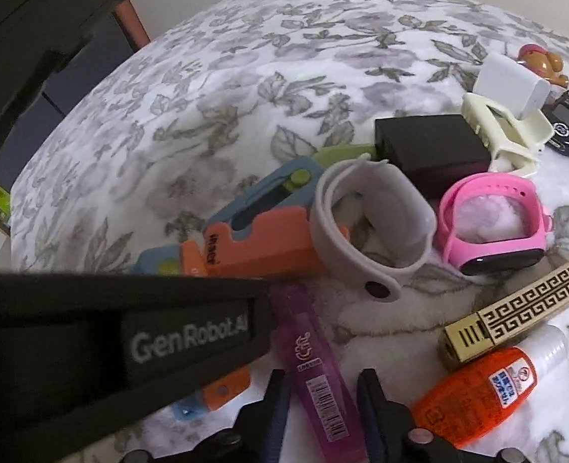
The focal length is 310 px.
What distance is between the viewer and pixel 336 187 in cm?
12.6

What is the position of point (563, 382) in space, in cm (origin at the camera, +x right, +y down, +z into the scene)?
(12.1, 5.8, 8.0)

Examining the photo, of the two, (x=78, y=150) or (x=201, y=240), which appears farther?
(x=78, y=150)

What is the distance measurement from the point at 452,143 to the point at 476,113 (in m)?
0.031

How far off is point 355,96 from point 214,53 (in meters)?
0.243

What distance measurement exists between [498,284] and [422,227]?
0.048 metres

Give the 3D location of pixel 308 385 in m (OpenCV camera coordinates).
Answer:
(0.009, 0.060, 0.109)

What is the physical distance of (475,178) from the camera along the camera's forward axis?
13.0cm

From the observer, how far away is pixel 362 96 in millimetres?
209

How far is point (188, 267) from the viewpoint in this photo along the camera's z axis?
0.126 m

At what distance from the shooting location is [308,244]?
0.427 feet

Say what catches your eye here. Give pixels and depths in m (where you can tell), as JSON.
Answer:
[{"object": "grey watch band", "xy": [375, 229]}, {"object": "purple translucent case", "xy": [315, 369], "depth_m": 0.112}]

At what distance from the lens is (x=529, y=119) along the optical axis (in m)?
0.132

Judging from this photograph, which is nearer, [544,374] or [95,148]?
[544,374]

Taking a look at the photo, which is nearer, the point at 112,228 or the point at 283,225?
the point at 283,225

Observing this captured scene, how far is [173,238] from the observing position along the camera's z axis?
0.614 feet

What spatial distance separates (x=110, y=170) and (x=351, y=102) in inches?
8.98

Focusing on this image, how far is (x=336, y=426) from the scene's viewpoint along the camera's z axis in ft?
0.326
